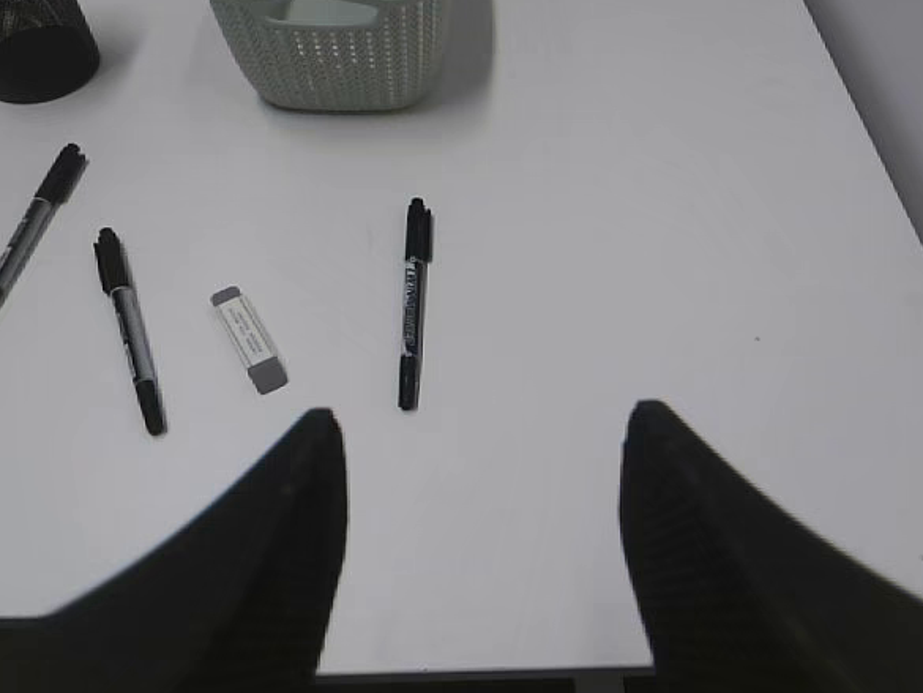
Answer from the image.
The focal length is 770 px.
Operator: how far should the hand go to the side and up or down to be in front of the basket at [327, 16]
(Unit: millimeters) Digits only. Use signs: + is right and up.
Robot: -88, +36
Operator: Left of the end effector or right of it, where's the eraser at [250, 341]?
Robot: left
Operator: Would moving the gripper 200 mm in its pointing direction leave it still before the basket at [327, 16]?
Robot: Yes
Operator: Say the depth of the eraser at [250, 341]. (Unit: millimeters) Digits only.
Robot: 388
